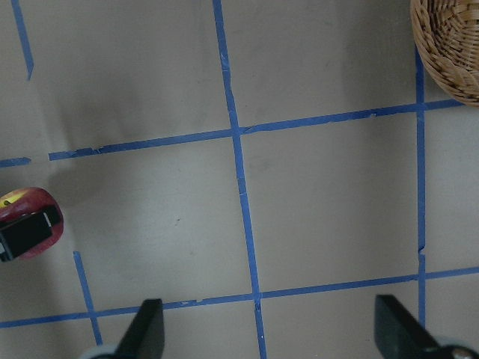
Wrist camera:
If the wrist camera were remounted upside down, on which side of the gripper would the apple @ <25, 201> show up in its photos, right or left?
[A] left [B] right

B

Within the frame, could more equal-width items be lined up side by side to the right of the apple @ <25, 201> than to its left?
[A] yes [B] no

A

